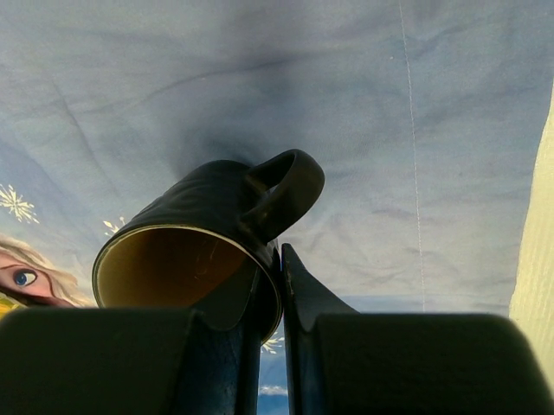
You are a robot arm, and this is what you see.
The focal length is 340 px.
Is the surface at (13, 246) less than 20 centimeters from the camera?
No.
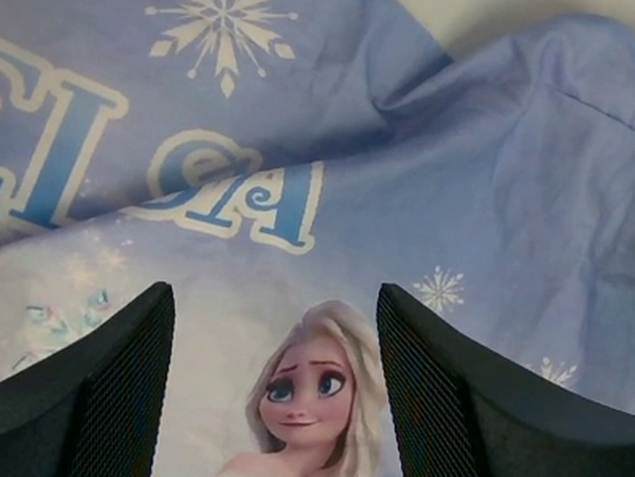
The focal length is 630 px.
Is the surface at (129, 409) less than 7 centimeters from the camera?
No.
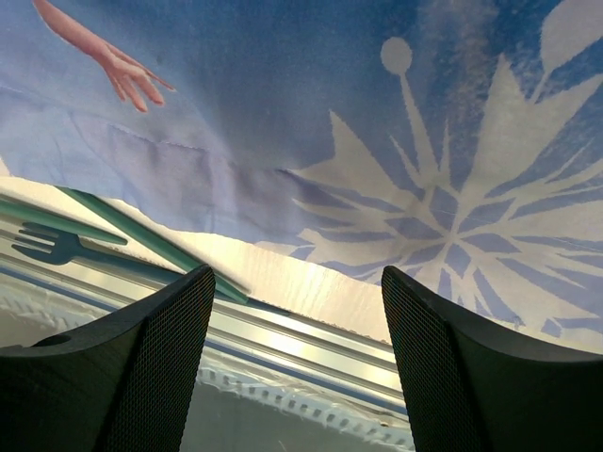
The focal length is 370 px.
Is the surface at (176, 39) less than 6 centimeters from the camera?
No.
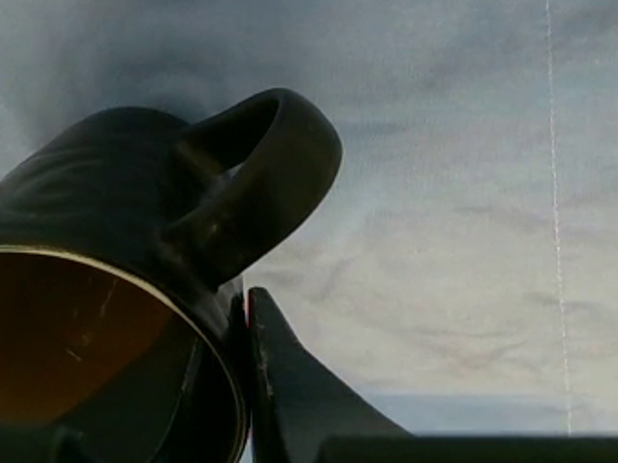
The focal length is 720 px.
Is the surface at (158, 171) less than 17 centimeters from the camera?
Yes.
